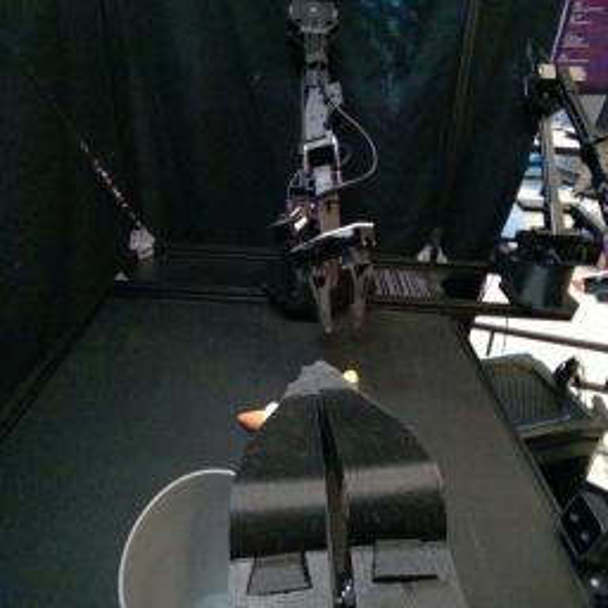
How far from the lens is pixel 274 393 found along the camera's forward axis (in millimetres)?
639

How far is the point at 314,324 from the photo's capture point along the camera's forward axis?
792 mm
